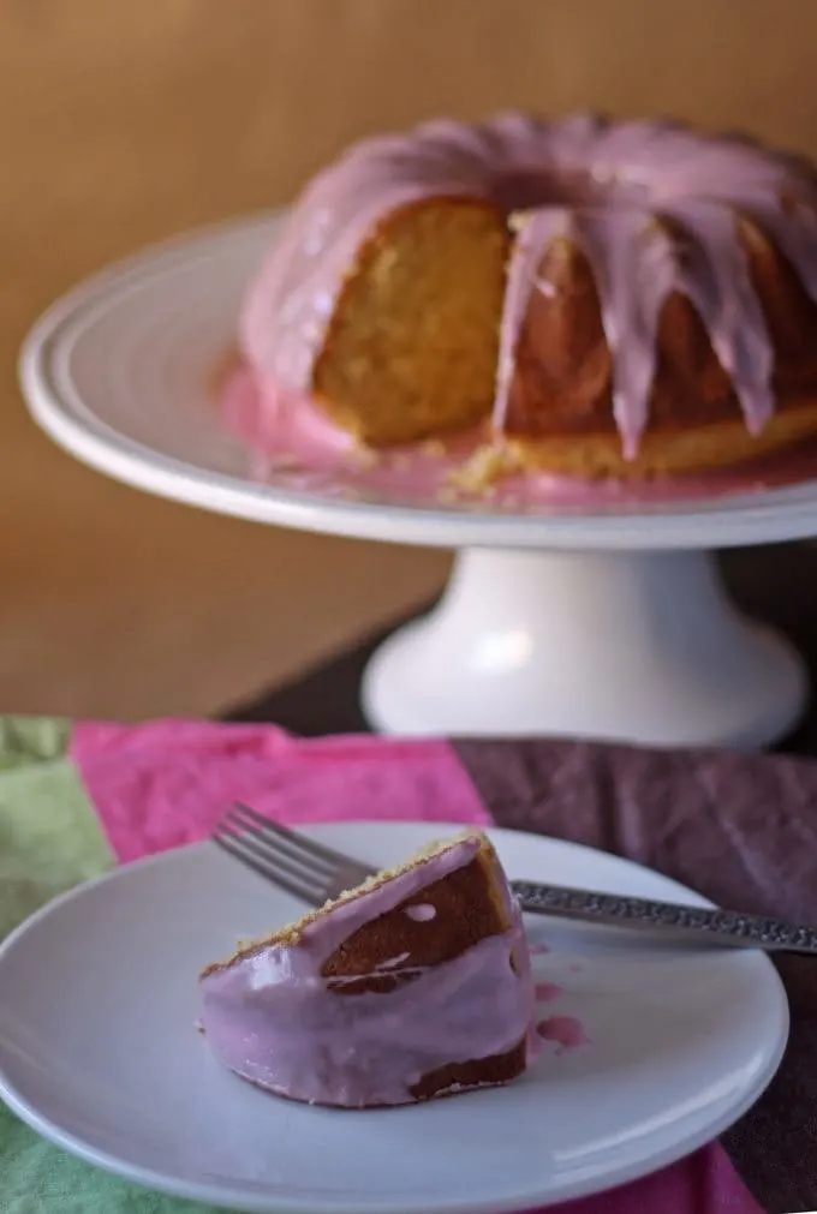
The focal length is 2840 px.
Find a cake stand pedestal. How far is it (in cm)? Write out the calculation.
Pixel: (589, 653)
Edge pixels: (381, 650), (800, 664)
Size in the image = sqrt((800 - 381)^2 + (664 - 650)^2) = 419 px
Real size ≈ 14.1 cm
Distance = focal length * real size / size in the image = 2840 * 14.1 / 419 = 95.6 cm
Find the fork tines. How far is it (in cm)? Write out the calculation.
Pixel: (280, 855)
Edge pixels: (220, 821), (337, 884)
Size in the image = sqrt((337 - 220)^2 + (884 - 821)^2) = 133 px
Real size ≈ 3.4 cm
Distance = focal length * real size / size in the image = 2840 * 3.4 / 133 = 72.6 cm
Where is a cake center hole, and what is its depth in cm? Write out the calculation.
Pixel: (560, 190)
Edge pixels: (494, 189), (644, 192)
Size in the image = sqrt((644 - 494)^2 + (192 - 189)^2) = 150 px
Real size ≈ 5.1 cm
Distance = focal length * real size / size in the image = 2840 * 5.1 / 150 = 96.6 cm
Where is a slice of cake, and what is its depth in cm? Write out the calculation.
Pixel: (383, 988)
Edge pixels: (214, 1050), (524, 940)
Size in the image = sqrt((524 - 214)^2 + (1050 - 940)^2) = 329 px
Real size ≈ 7.7 cm
Distance = focal length * real size / size in the image = 2840 * 7.7 / 329 = 66.5 cm
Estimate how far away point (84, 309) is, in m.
1.007
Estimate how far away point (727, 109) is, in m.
1.266
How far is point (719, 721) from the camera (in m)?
0.946
